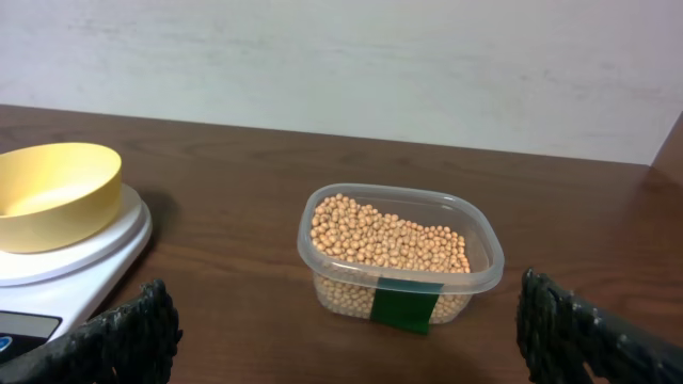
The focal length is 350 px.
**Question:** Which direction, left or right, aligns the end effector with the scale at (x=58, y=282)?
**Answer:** Left

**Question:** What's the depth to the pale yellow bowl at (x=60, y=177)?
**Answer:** About 326 mm

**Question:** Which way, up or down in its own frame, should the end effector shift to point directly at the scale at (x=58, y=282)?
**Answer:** Down

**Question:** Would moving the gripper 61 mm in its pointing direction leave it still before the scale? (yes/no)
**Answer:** Yes

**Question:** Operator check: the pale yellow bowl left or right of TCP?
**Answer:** Left

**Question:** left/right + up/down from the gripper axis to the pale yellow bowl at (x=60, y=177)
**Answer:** Left by 266 mm, down by 53 mm

